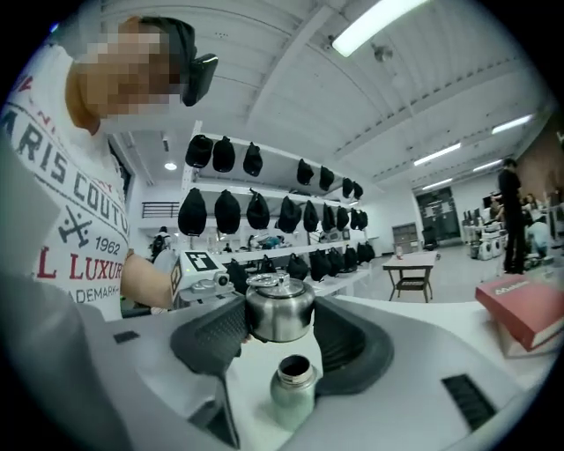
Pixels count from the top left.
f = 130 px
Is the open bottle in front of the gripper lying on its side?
No, the bottle is standing upright.
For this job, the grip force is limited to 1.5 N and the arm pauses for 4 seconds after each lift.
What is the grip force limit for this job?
The grip force limit is 1.5 N.
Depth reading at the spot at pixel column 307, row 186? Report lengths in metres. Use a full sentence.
Looking through the camera, the spot at pixel column 307, row 186 is about 1.755 metres away.
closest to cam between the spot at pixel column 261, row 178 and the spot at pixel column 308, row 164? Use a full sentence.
From the camera's viewpoint, the closer of the spot at pixel column 261, row 178 and the spot at pixel column 308, row 164 is the spot at pixel column 308, row 164.
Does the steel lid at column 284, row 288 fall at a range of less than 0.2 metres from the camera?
Yes
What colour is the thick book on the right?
Red
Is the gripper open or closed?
The gripper is open, with a gap between its two dark fingers.
